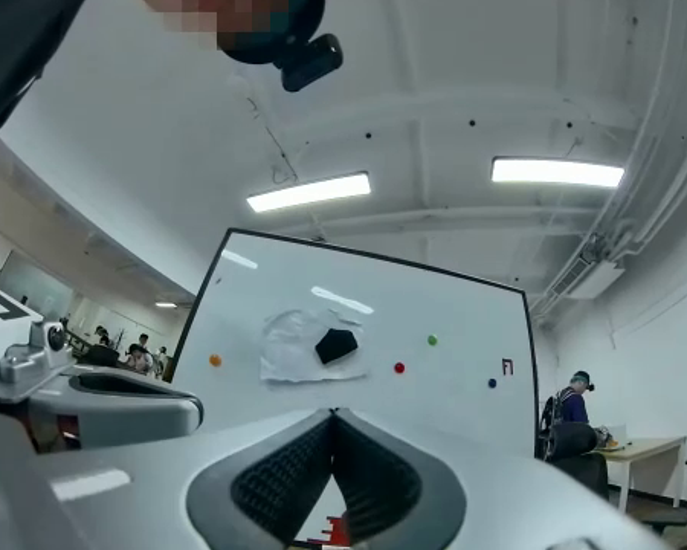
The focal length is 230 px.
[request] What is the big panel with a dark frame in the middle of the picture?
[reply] A whiteboard
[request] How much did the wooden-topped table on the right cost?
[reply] I can't tell the table's price from the photo.
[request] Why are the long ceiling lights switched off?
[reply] They aren't off; the long ceiling lights are lit.
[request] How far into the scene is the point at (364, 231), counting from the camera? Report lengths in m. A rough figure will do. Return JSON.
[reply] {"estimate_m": 3.4}
